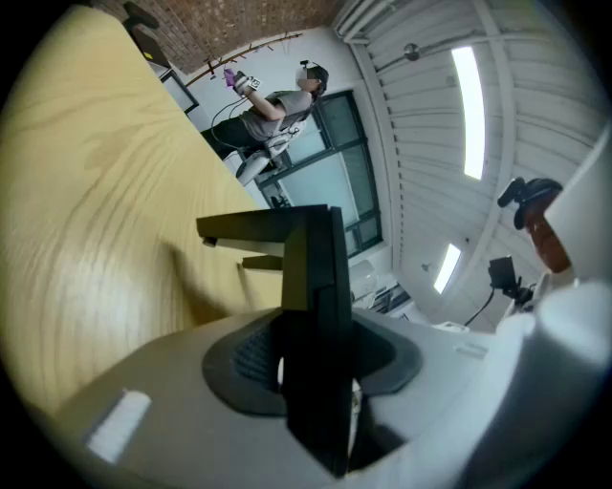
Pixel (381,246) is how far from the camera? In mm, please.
~3552 mm
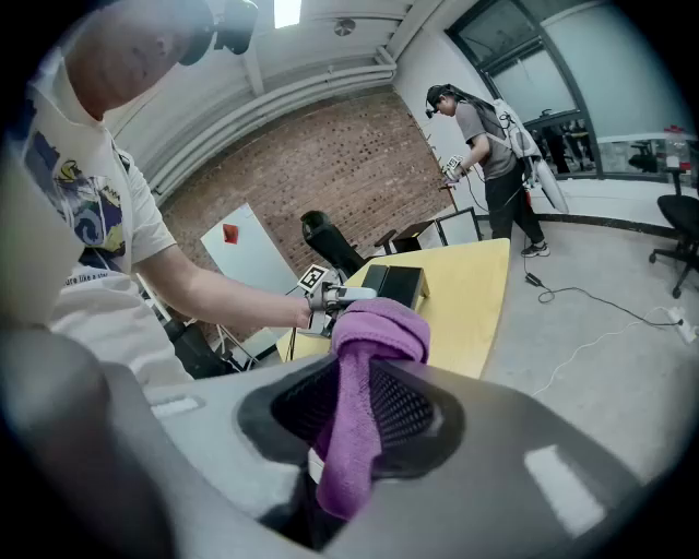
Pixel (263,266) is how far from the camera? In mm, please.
~1282 mm
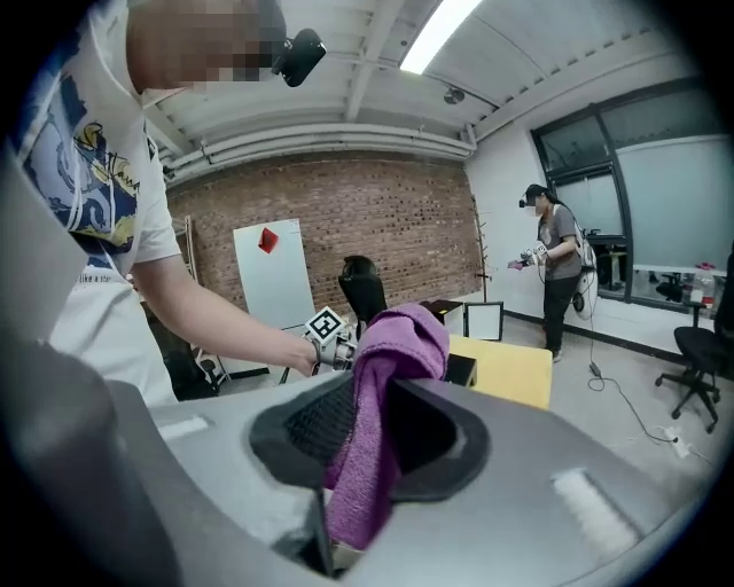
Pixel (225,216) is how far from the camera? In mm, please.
~1491 mm
